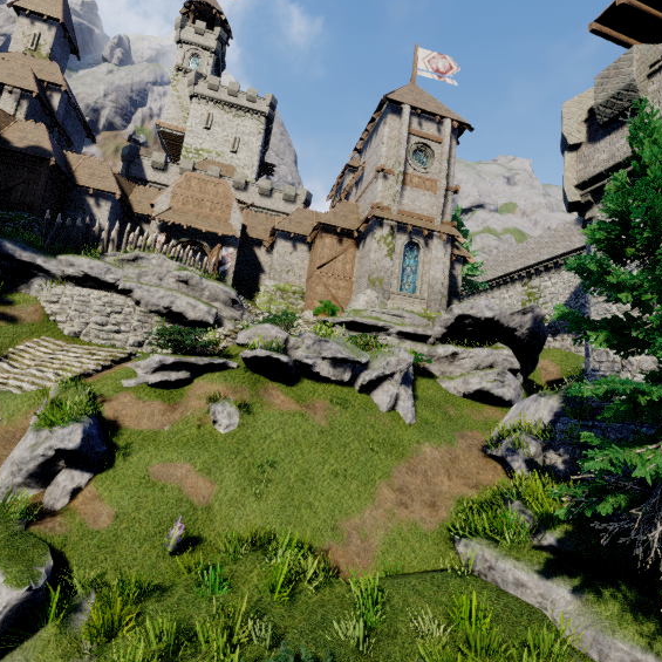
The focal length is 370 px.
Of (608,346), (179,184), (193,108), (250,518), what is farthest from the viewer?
(193,108)

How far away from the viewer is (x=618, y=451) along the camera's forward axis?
5889mm

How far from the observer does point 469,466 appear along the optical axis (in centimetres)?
1370

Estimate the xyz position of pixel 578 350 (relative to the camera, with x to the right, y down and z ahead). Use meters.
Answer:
(18.02, 1.41, 27.41)

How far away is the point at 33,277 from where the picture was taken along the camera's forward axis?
17746mm

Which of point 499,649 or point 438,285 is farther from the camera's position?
point 438,285

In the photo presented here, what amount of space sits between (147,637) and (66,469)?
4935mm

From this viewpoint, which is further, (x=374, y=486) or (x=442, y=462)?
(x=442, y=462)

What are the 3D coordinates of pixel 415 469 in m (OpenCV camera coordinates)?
(2.92, 4.76, 13.04)

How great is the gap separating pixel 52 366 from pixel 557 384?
27.3 meters

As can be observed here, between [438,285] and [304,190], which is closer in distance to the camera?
[438,285]

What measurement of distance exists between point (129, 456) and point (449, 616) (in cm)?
888

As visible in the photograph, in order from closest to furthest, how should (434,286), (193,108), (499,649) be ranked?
(499,649), (434,286), (193,108)

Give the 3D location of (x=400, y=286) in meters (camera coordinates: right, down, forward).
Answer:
(4.80, -3.13, 25.96)

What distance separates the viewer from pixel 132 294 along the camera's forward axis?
19.0 m

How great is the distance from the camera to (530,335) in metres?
21.6

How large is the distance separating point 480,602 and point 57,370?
14.3m

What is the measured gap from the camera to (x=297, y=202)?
46.1 meters

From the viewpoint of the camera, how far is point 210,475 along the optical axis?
10730mm

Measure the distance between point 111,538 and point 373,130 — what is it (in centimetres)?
3083

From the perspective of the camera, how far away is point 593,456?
594 centimetres

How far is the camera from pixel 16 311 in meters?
16.8

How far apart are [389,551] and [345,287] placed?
19851 mm
